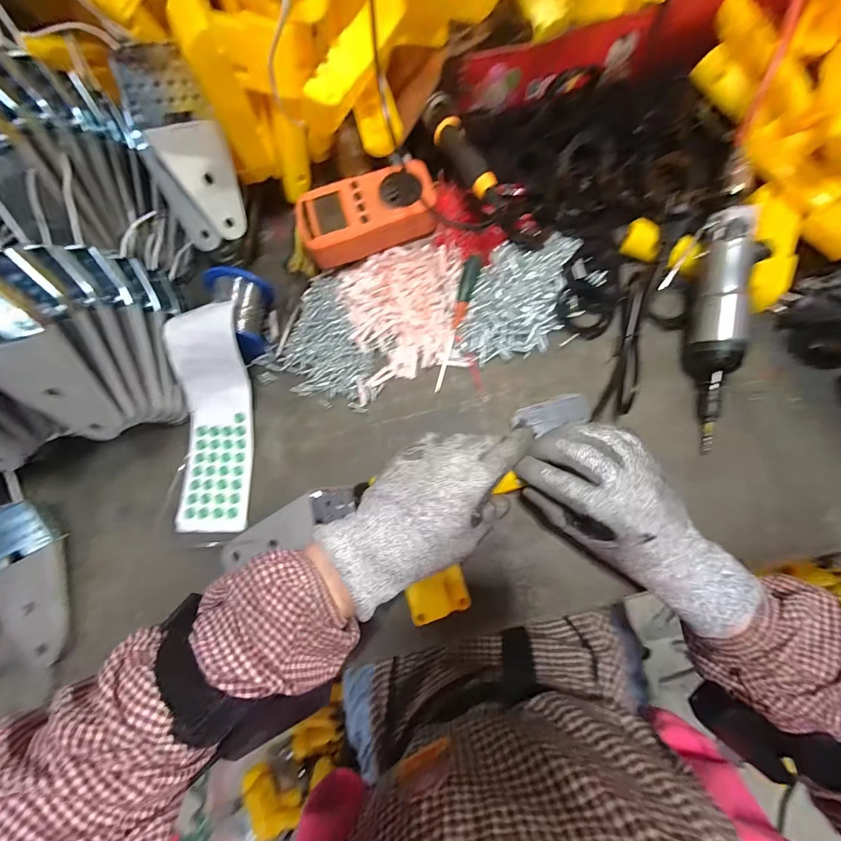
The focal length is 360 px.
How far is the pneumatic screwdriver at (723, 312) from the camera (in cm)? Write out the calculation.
Opposite edges: (745, 204), (701, 453)
Actual size parallel to the image plane: about 22.3 cm
Size in the image = sqrt((745 - 701)^2 + (453 - 204)^2) = 253 px
Depth = focal length * actual size / size in the image = 360 * 22.3 / 253 = 31.7 cm
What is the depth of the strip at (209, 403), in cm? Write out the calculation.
Opposite edges: (206, 304), (219, 534)
Actual size parallel to the image plane: about 21.5 cm
Size in the image = sqrt((219 - 206)^2 + (534 - 304)^2) = 230 px
Depth = focal length * actual size / size in the image = 360 * 21.5 / 230 = 33.7 cm
